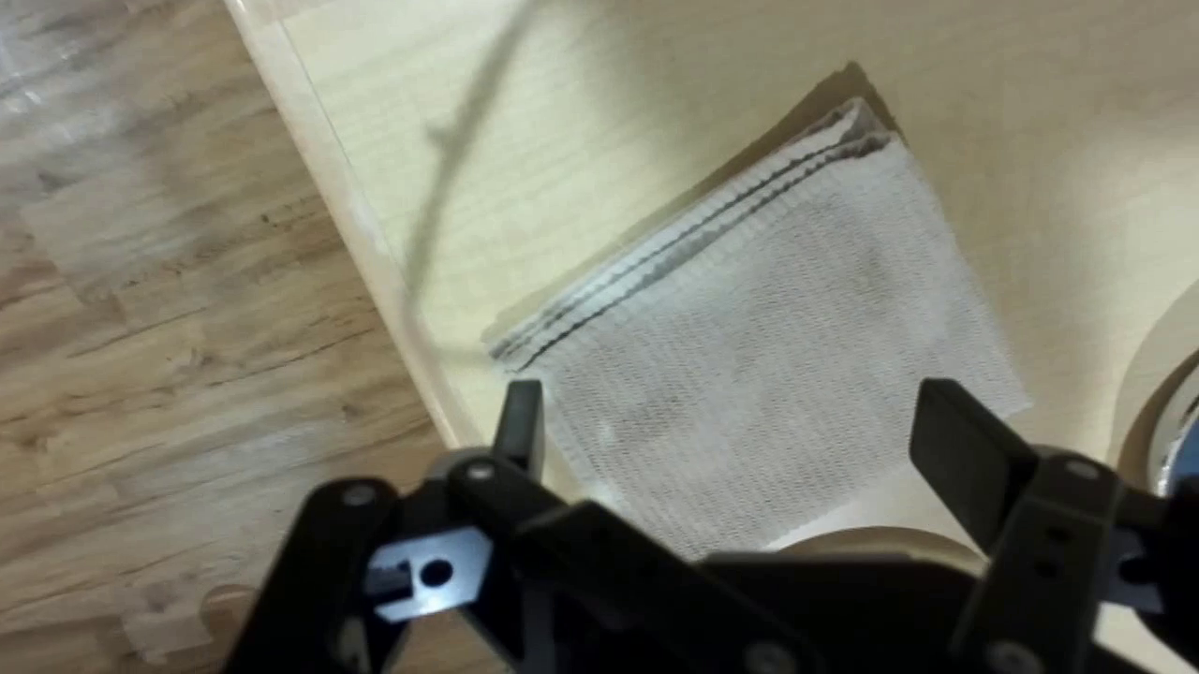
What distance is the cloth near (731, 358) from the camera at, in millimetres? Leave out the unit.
336

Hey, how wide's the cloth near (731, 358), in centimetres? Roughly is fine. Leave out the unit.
21

